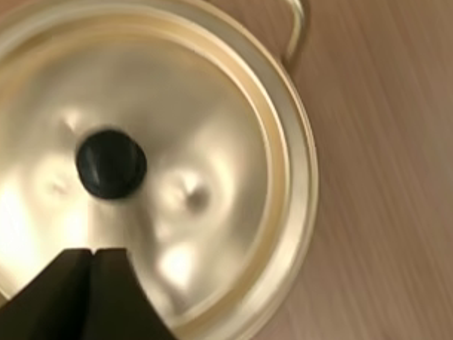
Teleop here, how wide is the lid knob so I can set the jaws? (Unit: centimeters) A rough figure will do. Don't use digits.

Three centimetres.

How much distance separates the camera from the lid knob? (Unit: centimeters) A rough figure will do. Don't use digits.

Twenty-two centimetres.

